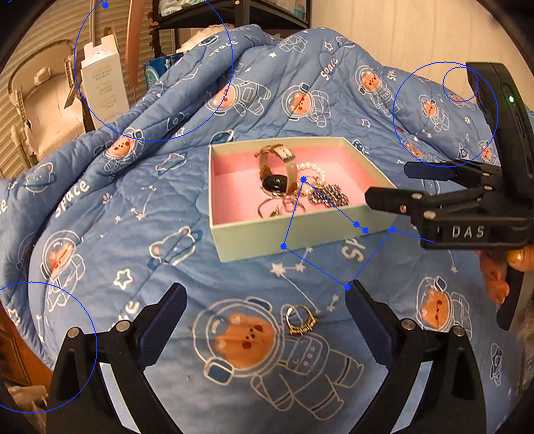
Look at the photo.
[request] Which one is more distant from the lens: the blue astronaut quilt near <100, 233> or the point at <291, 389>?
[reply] the blue astronaut quilt near <100, 233>
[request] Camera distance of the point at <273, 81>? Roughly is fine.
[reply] 12 inches
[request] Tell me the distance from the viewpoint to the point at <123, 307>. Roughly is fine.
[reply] 5 inches
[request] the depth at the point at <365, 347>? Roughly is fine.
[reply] 5 inches
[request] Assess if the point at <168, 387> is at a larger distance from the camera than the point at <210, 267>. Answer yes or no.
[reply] no
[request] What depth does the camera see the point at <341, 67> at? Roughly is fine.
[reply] 13 inches
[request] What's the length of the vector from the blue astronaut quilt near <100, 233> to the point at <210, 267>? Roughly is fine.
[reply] 6 inches
